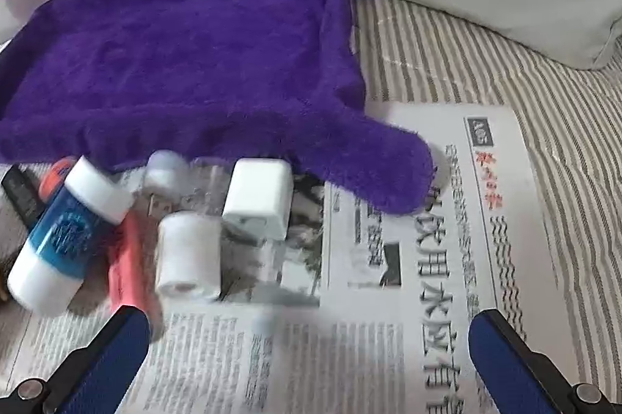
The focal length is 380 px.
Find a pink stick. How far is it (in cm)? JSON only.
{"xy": [128, 270], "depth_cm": 16.2}
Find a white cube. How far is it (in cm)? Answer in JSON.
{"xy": [258, 199], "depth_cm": 16.5}
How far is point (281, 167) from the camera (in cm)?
17.1
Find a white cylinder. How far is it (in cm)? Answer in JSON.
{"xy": [189, 254], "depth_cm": 15.1}
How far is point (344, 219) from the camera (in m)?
0.182
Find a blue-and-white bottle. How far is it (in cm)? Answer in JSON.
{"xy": [70, 239], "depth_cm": 14.4}
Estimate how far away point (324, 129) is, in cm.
17.1
